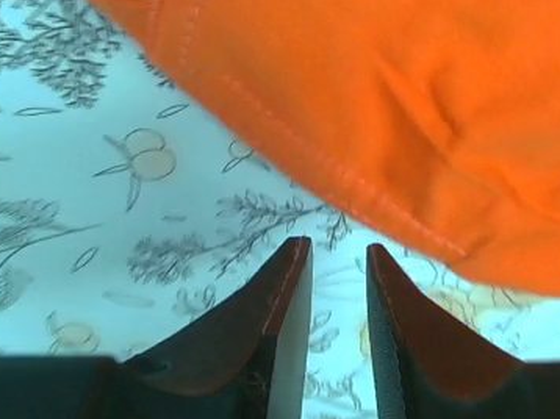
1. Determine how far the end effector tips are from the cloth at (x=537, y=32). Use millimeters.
73 mm.
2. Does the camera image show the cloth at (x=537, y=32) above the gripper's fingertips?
Yes.
